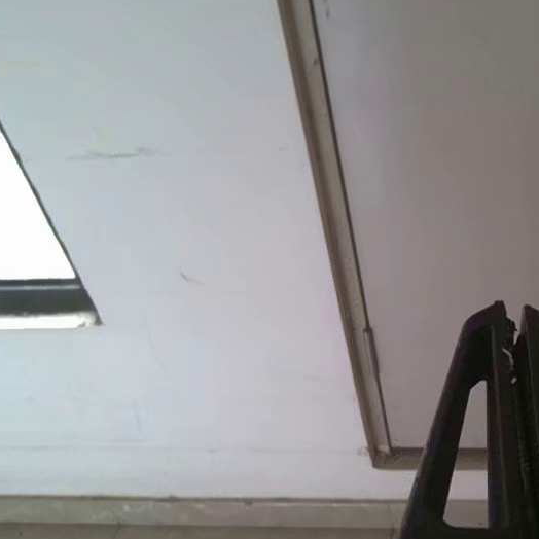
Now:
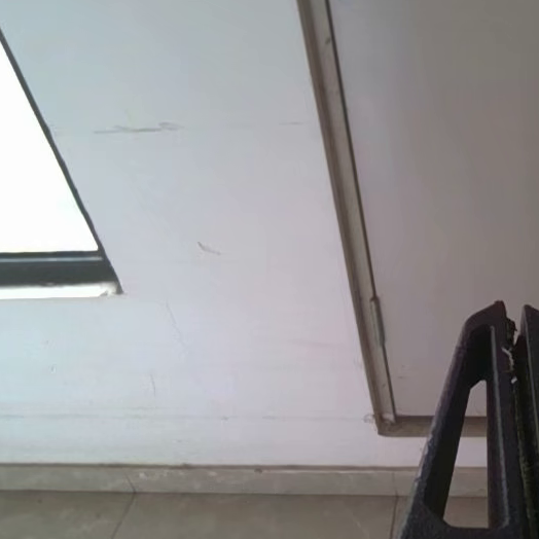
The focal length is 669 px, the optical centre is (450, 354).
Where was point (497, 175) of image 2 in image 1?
[497, 201]
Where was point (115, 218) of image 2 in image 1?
[91, 247]
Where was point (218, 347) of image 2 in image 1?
[203, 379]
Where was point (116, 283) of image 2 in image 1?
[95, 313]
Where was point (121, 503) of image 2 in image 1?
[105, 537]
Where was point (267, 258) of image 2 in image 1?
[254, 288]
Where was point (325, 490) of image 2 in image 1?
[318, 523]
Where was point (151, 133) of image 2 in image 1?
[127, 158]
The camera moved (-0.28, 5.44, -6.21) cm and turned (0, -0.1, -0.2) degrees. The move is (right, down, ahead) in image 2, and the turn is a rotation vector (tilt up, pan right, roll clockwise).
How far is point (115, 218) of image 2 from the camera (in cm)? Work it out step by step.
Match in image 1: (91, 247)
Lens distortion: small
With the camera's turn undone = (91, 247) rotated by (0, 0.1, 0.2) degrees = (93, 246)
Disparity in y = 246 - 218 = 28 px
Pixels from centre = 246 - 354 = -108 px
Depth = (focal length * move down - pixels from centre * move ahead) / disparity = (669 * 5.44 - (-108) * (-6.21)) / 28 = (3639.36 - 670.68) / 28 = 2968.68 / 28 = 106.0 cm
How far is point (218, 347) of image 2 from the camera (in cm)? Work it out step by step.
Match in image 1: (203, 379)
Lens distortion: small
With the camera's turn undone = (203, 379) rotated by (0, 0.1, 0.2) degrees = (204, 378)
Disparity in y = 378 - 347 = 31 px
Pixels from centre = 378 - 354 = 24 px
Depth = (focal length * move down - pixels from centre * move ahead) / disparity = (669 * 5.44 - 24 * (-6.21)) / 31 = (3639.36 - (-149.04)) / 31 = 3788.4 / 31 = 122.2 cm
